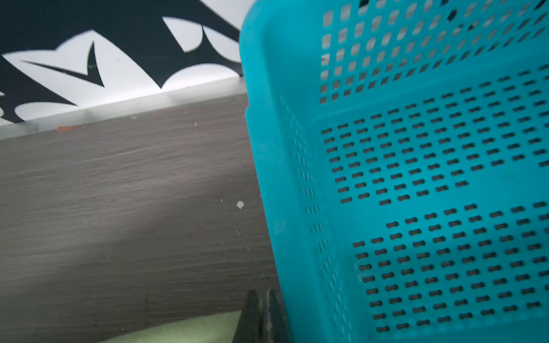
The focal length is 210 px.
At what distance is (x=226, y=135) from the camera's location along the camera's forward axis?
231 millimetres

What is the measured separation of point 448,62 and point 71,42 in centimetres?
34.6

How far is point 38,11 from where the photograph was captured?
17.4 cm

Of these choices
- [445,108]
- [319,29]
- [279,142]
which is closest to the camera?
[279,142]

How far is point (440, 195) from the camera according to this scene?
184 mm

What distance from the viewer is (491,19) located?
161 millimetres

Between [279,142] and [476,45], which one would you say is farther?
[476,45]

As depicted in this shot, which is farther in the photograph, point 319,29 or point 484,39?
point 484,39

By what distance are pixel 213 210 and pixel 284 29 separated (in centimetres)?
16.0

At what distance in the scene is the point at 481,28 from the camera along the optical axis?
0.541 ft

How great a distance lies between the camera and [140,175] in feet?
0.78

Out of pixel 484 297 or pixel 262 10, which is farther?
pixel 484 297

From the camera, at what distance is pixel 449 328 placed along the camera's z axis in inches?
6.49

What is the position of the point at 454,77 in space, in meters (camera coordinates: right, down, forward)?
(0.158, -0.078, 0.199)

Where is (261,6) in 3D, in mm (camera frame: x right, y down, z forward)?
(-8, -85, 121)

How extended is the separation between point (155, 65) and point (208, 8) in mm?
91

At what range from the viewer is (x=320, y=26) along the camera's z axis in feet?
0.45

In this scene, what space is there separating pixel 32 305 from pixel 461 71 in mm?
491

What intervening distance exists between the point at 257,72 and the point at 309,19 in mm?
50

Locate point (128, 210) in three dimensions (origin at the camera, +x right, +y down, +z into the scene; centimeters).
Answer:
(-16.4, 4.1, 23.0)

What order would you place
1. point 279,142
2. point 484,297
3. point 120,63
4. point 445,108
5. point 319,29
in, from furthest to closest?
point 120,63, point 445,108, point 484,297, point 319,29, point 279,142

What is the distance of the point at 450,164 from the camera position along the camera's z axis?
187mm

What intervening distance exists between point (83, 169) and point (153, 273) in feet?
0.51
